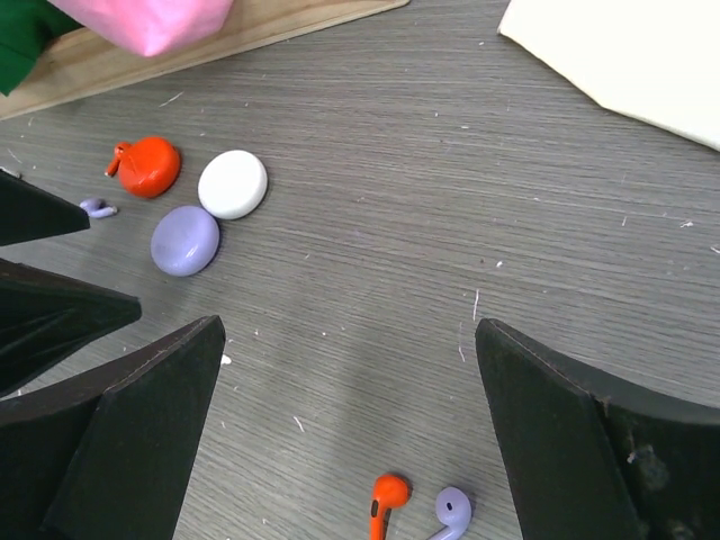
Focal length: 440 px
Operator question: is the lilac earbud at (453, 509) on the right of the gripper? (yes/no)
Answer:
yes
Please tell me the depth of the lilac earbud at (453, 509) as seen from the camera. [cm]
Answer:
19.0
